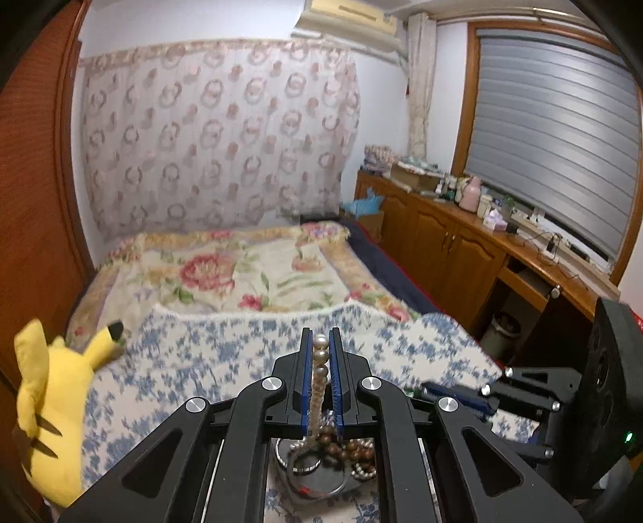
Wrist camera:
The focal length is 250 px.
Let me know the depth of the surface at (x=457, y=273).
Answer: That's 135.0 centimeters.
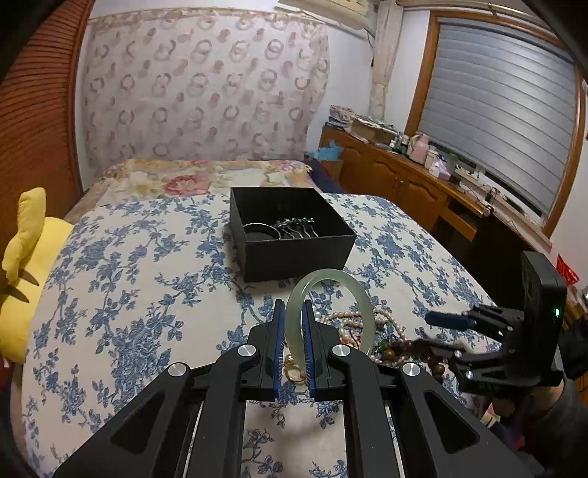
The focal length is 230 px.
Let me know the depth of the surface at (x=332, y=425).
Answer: That's 13.8 centimeters.
